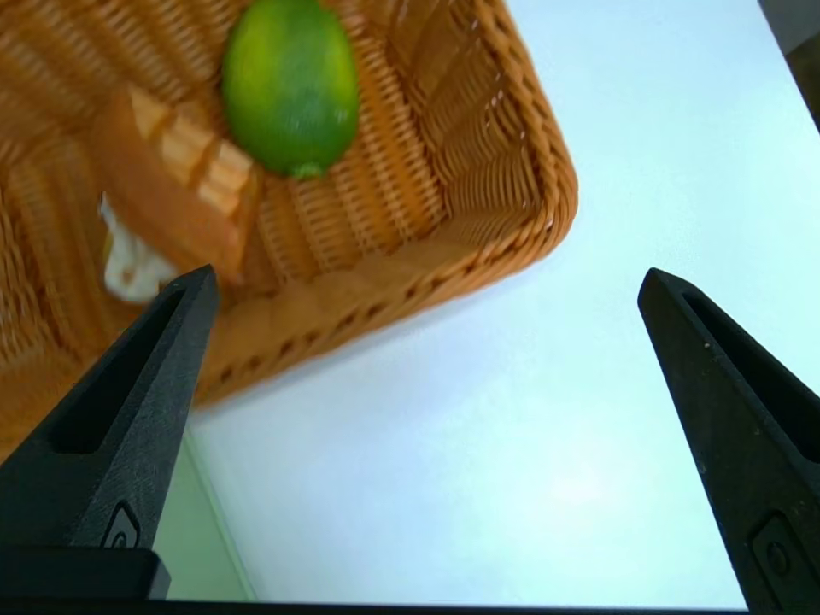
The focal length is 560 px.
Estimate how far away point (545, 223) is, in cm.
22.5
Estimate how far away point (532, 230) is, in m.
0.226
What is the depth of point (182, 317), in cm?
10.1
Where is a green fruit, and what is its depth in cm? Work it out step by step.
Location: (289, 62)
Opposite edges: (222, 88), (357, 88)
Span in pixels = 357 - 222 = 135 px
True span: about 6.1 cm
Distance = focal length * true span / span in pixels = 560 * 6.1 / 135 = 25.3 cm
